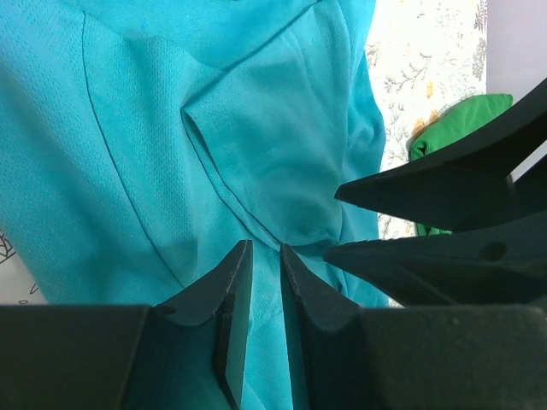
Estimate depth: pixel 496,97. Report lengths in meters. 0.468 m.
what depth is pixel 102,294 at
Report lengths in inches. 5.5 in.
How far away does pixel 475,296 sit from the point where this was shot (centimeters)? 15.3 cm from the camera.
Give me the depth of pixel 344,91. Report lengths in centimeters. 22.9 cm, roughly.
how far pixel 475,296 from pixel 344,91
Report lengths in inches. About 5.9 in apart.
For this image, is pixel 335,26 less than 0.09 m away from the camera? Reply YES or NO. NO
